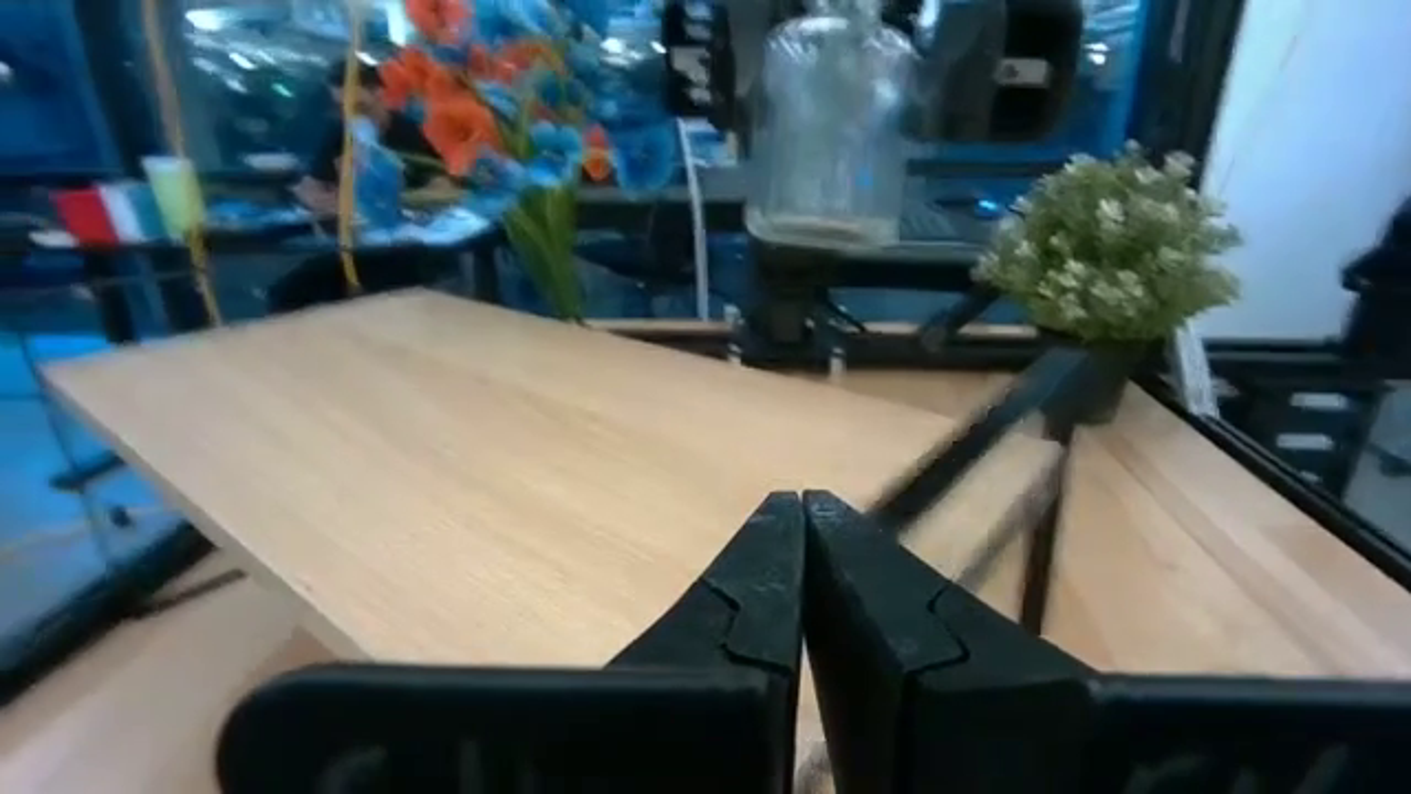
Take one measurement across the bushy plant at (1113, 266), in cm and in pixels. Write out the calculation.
Physical span ≈ 15.4 cm
Edges: (1057, 173), (1156, 337)
Span in pixels = sqrt((1156 - 1057)^2 + (337 - 173)^2) = 192 px
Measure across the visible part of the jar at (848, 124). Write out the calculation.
Physical span ≈ 5.9 cm
Edges: (755, 116), (900, 129)
Span in pixels = sqrt((900 - 755)^2 + (129 - 116)^2) = 146 px
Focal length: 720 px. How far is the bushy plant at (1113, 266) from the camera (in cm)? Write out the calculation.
Depth = focal length * physical span / span in pixels = 720 * 15.4 / 192 = 57.8 cm
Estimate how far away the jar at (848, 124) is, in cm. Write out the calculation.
Depth = focal length * physical span / span in pixels = 720 * 5.9 / 146 = 29.1 cm
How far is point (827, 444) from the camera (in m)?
0.242
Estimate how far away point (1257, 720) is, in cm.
3.4
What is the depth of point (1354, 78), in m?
2.351
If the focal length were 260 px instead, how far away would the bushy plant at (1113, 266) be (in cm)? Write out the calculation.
Depth = focal length * physical span / span in pixels = 260 * 15.4 / 192 = 20.9 cm
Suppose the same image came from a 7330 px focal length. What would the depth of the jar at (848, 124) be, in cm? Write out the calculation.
Depth = focal length * physical span / span in pixels = 7330 * 5.9 / 146 = 296.2 cm
